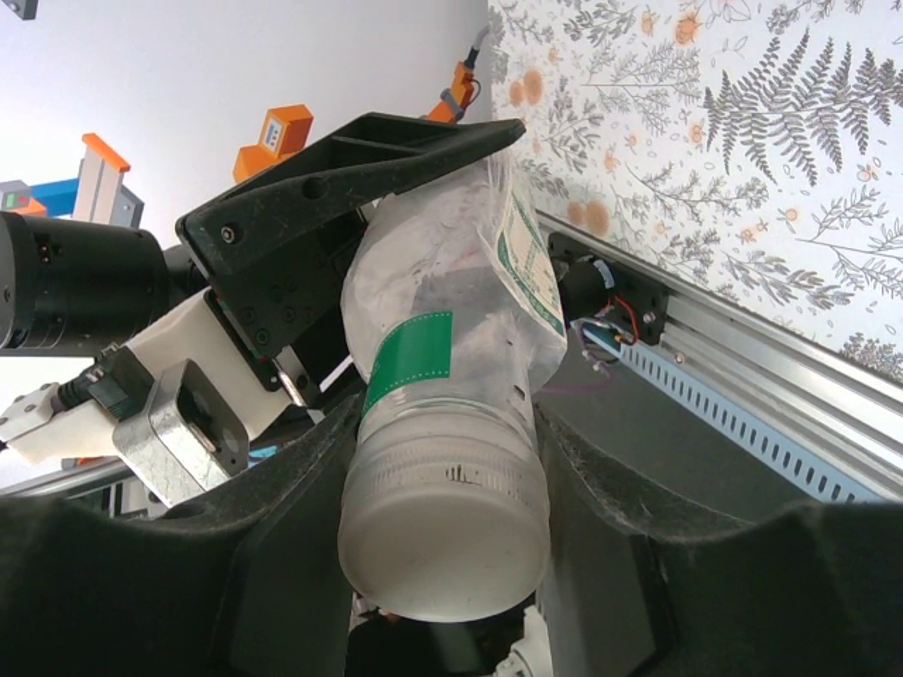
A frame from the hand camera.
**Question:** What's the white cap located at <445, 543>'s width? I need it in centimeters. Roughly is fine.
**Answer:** 4

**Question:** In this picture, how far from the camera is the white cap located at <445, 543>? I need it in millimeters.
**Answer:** 98

